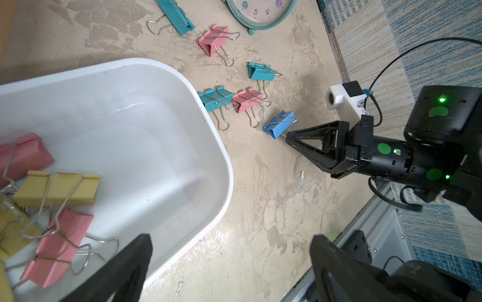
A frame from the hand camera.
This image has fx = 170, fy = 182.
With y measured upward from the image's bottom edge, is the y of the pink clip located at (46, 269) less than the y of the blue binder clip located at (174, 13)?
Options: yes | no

yes

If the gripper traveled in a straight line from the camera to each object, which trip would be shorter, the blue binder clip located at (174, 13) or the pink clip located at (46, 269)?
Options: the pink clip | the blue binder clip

the pink clip

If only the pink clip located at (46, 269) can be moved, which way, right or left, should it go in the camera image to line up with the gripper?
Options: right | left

right

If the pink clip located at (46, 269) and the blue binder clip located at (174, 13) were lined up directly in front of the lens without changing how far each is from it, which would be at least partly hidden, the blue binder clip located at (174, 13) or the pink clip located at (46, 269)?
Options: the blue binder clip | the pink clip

the blue binder clip

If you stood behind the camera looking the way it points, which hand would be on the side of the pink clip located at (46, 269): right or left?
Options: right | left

left

